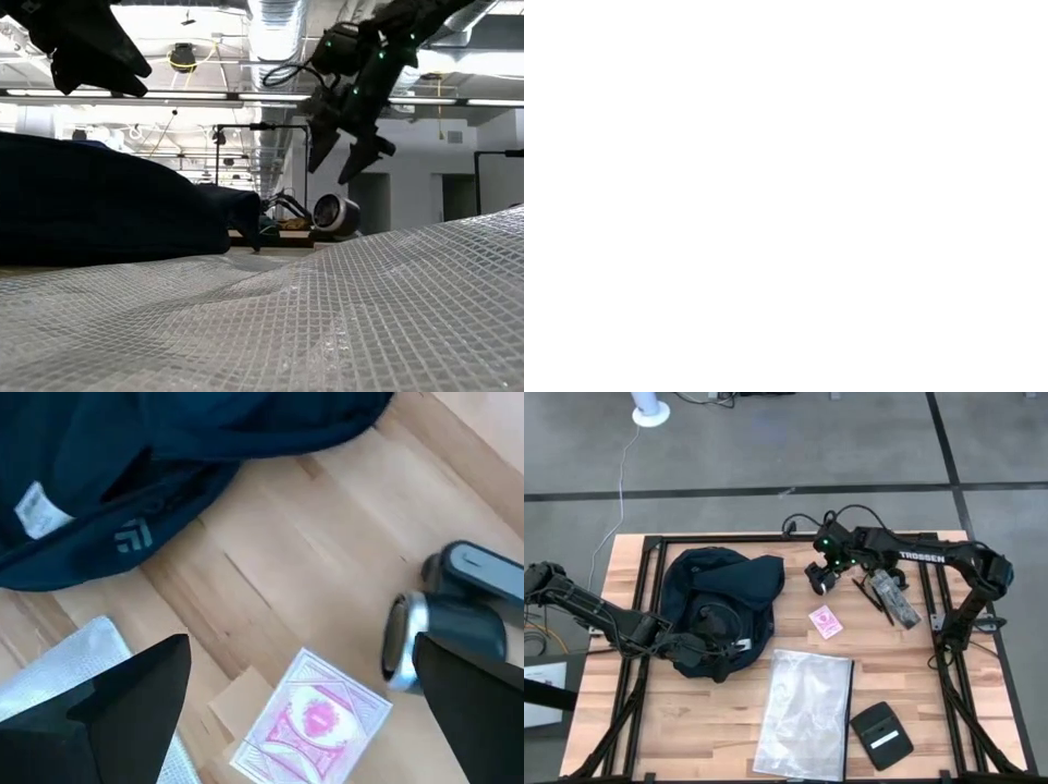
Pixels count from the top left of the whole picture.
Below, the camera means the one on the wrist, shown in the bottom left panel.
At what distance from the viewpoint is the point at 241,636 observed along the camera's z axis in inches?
9.95

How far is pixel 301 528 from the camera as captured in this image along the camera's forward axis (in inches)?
9.82

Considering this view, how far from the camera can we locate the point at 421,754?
8.79 inches

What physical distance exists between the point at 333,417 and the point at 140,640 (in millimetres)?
209

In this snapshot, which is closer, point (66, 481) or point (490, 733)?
point (490, 733)

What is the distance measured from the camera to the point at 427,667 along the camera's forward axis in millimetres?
98

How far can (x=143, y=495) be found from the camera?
0.725ft

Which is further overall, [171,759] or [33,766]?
[171,759]

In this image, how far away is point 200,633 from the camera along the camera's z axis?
259mm

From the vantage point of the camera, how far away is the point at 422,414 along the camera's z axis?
23.8 cm

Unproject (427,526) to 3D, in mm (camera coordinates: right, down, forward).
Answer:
(111, -41, 232)

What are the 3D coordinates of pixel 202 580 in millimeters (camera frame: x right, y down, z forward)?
(-43, -5, 262)

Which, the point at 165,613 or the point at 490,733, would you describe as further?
the point at 165,613

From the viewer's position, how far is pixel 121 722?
0.067 metres

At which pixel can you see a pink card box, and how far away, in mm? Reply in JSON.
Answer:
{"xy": [307, 726], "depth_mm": 221}

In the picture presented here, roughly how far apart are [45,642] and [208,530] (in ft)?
0.522

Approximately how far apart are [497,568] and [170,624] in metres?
0.211

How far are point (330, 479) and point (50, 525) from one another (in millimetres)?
216
